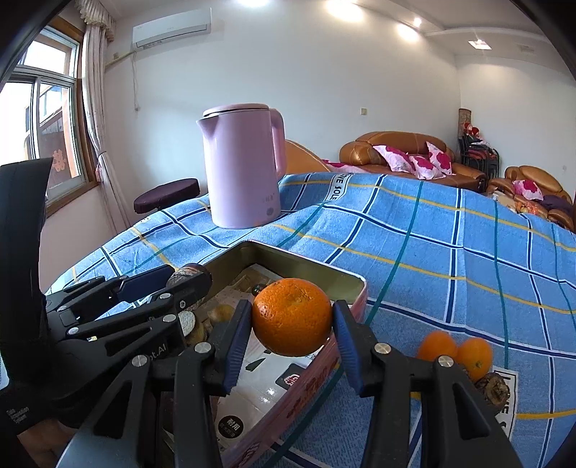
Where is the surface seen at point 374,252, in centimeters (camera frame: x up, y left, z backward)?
(-0.6, -11.3, -28.3)

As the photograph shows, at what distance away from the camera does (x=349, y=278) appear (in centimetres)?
18.1

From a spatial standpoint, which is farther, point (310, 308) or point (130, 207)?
point (130, 207)

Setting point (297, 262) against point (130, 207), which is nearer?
point (297, 262)

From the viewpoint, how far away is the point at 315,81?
1886 mm

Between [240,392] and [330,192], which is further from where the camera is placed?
[330,192]

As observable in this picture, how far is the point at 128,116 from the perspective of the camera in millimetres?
1417

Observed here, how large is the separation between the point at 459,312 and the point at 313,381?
0.541 ft

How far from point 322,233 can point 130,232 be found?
36.1 cm

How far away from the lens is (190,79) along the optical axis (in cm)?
149.0

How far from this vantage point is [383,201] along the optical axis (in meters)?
0.342

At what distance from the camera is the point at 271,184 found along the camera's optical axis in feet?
1.251

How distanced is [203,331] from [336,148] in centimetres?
255.7

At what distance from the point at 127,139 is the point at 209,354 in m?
2.390

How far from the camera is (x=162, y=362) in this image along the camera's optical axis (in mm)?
65

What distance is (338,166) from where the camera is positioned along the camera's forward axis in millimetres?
1431

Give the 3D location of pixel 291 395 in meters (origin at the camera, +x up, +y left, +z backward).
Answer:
(-0.080, 0.000, -0.100)

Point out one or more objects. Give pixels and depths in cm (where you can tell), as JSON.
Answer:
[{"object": "large orange", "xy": [292, 317], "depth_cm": 10.2}, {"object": "brown fruit", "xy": [493, 389]}]
